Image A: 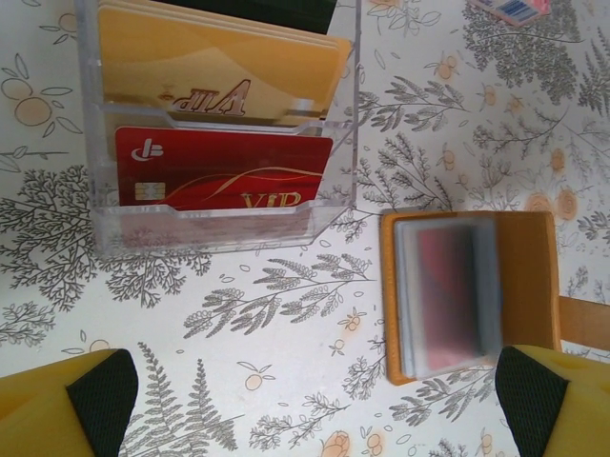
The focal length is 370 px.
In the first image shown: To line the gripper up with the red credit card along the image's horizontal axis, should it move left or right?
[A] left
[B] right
A
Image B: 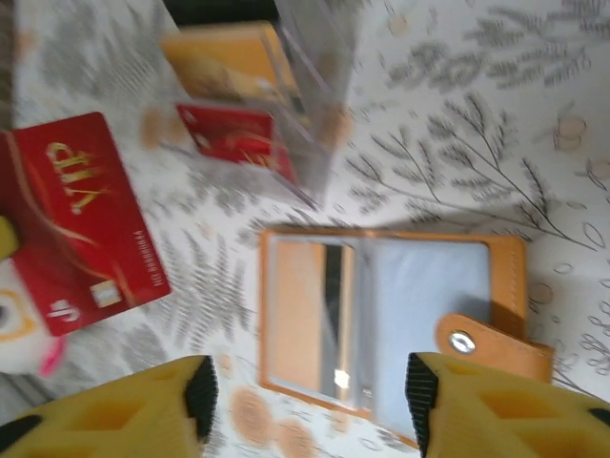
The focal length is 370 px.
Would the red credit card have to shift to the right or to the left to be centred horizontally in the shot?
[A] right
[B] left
A
